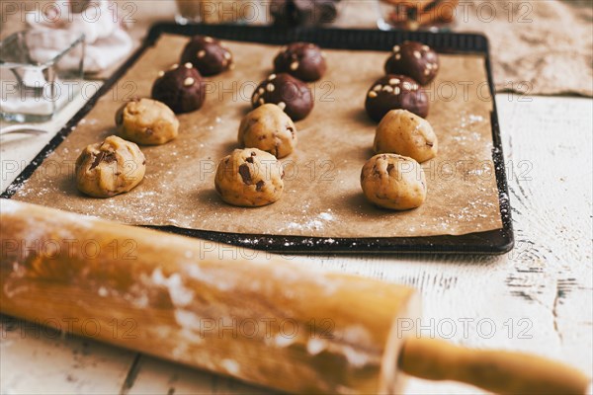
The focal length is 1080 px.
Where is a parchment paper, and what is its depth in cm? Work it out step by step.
Position in the image: (307, 166)
Edge pixels: (35, 174), (489, 150)
Apparent span = sqrt((489 - 35)^2 + (174 - 150)^2) = 455 px
Physical span ≈ 29.2 cm
Distance = focal length * physical span / apparent span = 1080 * 29.2 / 455 = 69.3 cm
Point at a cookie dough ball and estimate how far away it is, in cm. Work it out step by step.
Position in the image: (110, 168)
Edge pixels: (76, 180), (143, 155)
Apparent span = sqrt((143 - 76)^2 + (180 - 155)^2) = 72 px
Physical span ≈ 4.4 cm
Distance = focal length * physical span / apparent span = 1080 * 4.4 / 72 = 66.0 cm
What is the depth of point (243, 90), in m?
0.79
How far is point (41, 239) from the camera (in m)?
0.55
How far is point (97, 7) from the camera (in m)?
0.85
